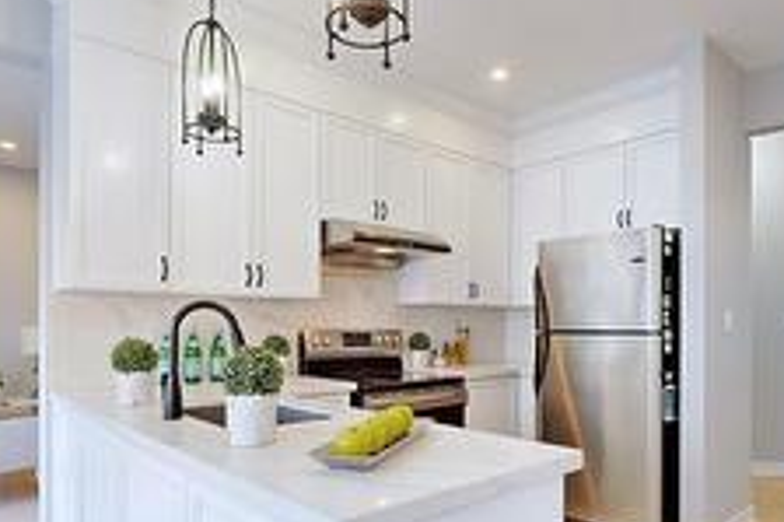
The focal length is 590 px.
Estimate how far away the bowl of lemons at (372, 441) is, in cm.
118.8
